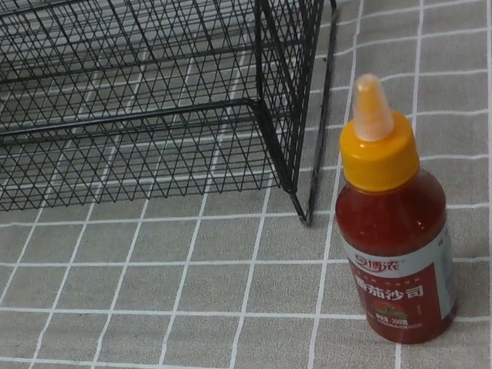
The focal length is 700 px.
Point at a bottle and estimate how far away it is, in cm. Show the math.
Location: (390, 208)
Endpoints: (335, 215), (446, 202)
Apparent size = √((446 − 335)² + (215 − 202)²) = 112 px
Real size ≈ 5.1 cm
Distance from the camera = focal length × real size ÷ apparent size = 700 × 5.1 ÷ 112 = 31.9 cm
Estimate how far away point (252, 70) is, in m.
0.59
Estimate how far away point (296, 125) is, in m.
0.48
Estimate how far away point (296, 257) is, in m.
0.46
